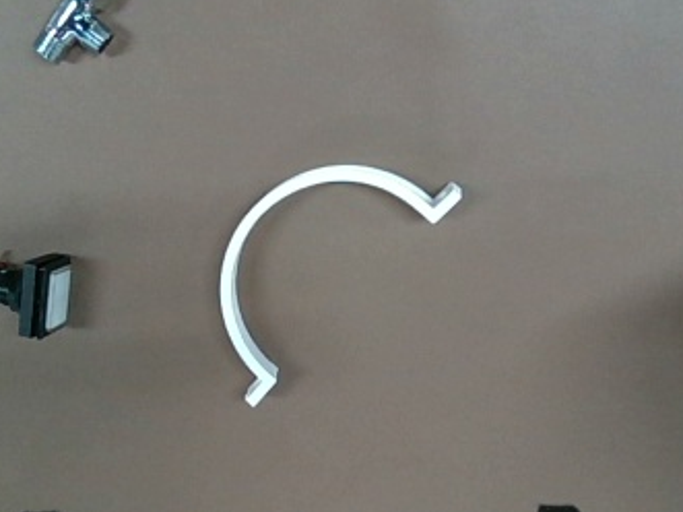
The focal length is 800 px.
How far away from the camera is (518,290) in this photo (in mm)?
539

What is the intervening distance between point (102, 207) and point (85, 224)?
1.6 cm

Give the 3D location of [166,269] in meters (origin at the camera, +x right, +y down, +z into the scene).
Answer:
(-0.117, 0.009, 0.536)

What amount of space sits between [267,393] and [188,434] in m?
0.06

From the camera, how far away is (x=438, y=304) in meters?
0.54

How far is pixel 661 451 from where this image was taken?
0.56 meters

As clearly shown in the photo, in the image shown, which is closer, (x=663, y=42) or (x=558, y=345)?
(x=663, y=42)

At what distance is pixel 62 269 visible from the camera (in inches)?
20.51

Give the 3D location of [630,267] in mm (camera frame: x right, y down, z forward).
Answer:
(194, 7, 535)

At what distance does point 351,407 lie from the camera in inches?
21.95

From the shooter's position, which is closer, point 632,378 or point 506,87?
point 506,87

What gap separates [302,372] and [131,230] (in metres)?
0.15

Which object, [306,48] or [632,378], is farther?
[632,378]

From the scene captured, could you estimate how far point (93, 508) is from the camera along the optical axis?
575 mm

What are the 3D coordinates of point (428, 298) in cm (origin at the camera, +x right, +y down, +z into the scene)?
(5.8, 2.8, 54.0)

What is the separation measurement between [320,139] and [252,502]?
26.1 centimetres

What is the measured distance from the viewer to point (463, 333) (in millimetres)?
545

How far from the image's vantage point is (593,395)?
55.5 cm

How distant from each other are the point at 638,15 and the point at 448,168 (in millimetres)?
154

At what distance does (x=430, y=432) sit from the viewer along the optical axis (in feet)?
1.84

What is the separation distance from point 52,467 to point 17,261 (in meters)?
0.15
